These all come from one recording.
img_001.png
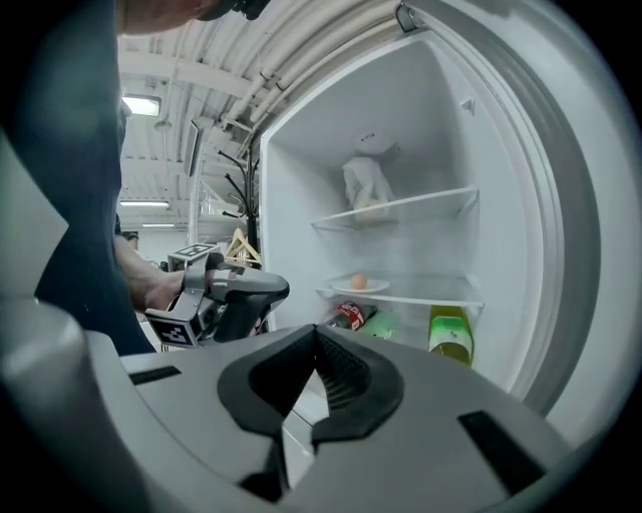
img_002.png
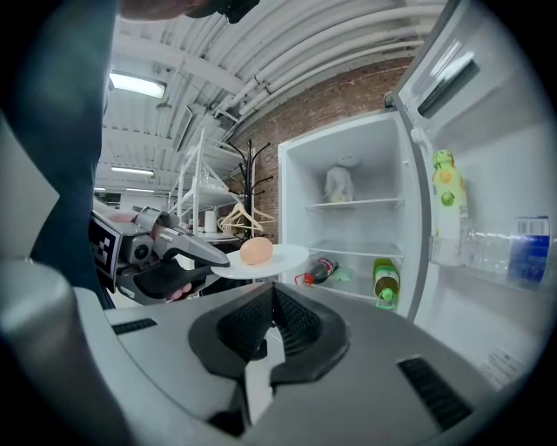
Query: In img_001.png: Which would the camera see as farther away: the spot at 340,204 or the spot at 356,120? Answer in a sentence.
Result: Comparing how far the spot at 340,204 and the spot at 356,120 are from the camera, the farther is the spot at 340,204.
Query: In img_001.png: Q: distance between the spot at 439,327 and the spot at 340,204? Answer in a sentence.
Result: The 3D distance between the spot at 439,327 and the spot at 340,204 comes to 50.2cm.
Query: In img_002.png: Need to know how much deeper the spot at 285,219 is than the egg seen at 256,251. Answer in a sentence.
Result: Taking the egg seen at 256,251 as the reference, the spot at 285,219 is farther away by 32.1cm.
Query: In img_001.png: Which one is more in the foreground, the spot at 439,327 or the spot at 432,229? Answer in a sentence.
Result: In the comparison between the spot at 439,327 and the spot at 432,229, the closer to the camera is the spot at 439,327.
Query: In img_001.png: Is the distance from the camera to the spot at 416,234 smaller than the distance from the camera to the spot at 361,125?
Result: no
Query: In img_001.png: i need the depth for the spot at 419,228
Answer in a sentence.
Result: The distance from the camera to the spot at 419,228 is 48.7cm.
